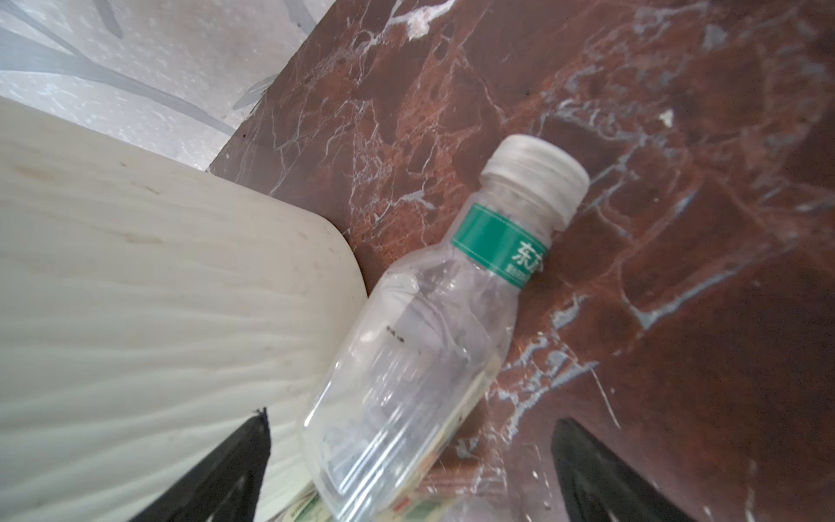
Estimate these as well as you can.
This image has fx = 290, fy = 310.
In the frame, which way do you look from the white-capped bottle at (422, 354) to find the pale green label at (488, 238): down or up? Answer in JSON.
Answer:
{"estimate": "up"}
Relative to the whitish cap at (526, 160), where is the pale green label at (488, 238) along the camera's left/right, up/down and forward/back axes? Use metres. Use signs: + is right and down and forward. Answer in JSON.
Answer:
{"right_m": -0.013, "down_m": 0.027, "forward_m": 0.003}
